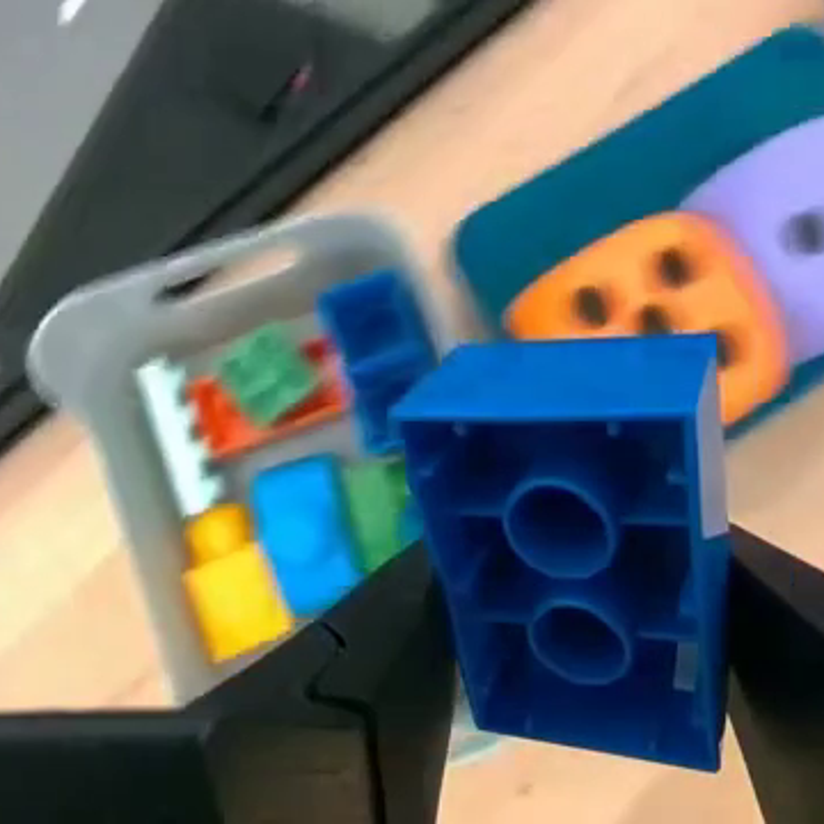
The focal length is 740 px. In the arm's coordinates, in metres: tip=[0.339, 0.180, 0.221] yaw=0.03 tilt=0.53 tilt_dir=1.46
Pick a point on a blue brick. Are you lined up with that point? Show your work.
Blue brick: at (564, 550)
Where the gripper would land: (571, 548)
Offset right in the image: about -0.005 m
Offset up in the image: about -0.001 m
Image right, in the arm's axes = (cos(yaw), sin(yaw)) = (cos(0.03), sin(0.03)) = (1.000, 0.030)
Image up, in the arm's axes = (-sin(yaw), cos(yaw)) = (-0.030, 1.000)
Move = offset right * image right + offset up * image up = -0.005 * (1.000, 0.030) + (-0.001) * (-0.030, 1.000) = (-0.005, -0.001) m
Goal = tip + move = (0.339, 0.180) + (-0.005, -0.001) = (0.334, 0.179) m
Distance to move = sqrt((-0.005)^2 + (-0.001)^2) = 0.005 m
Lined up (within 0.02 m)? 0.005 < 0.02, so yes
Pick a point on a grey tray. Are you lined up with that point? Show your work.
Grey tray: at (108, 376)
Where the gripper would land: (571, 548)
Offset right in the image: about -0.147 m
Offset up in the image: about 0.065 m
Image right, in the arm's axes = (cos(yaw), sin(yaw)) = (cos(0.03), sin(0.03)) = (1.000, 0.030)
Image up, in the arm's axes = (-sin(yaw), cos(yaw)) = (-0.030, 1.000)
Move = offset right * image right + offset up * image up = -0.147 * (1.000, 0.030) + 0.065 * (-0.030, 1.000) = (-0.149, 0.061) m
Goal = tip + move = (0.339, 0.180) + (-0.149, 0.061) = (0.190, 0.241) m
Distance to move = sqrt((-0.149)^2 + 0.061^2) = 0.161 m
Lined up (within 0.02 m)? 0.161 >= 0.02, so no
